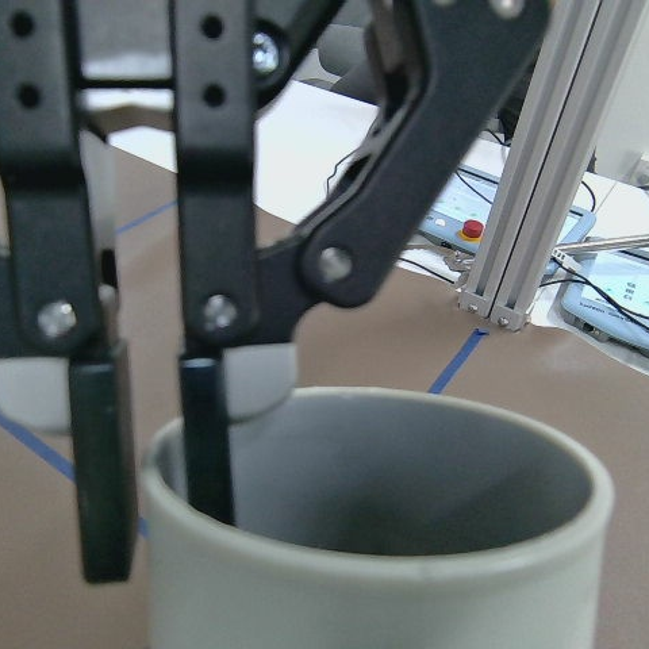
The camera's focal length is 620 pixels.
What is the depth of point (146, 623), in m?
0.375
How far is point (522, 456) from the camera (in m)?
0.146
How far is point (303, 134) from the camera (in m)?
1.222
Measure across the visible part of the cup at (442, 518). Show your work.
True size: about 7.9 cm
Opposite edges: (148, 518), (609, 518)
Apparent size = 609 - 148 = 461 px
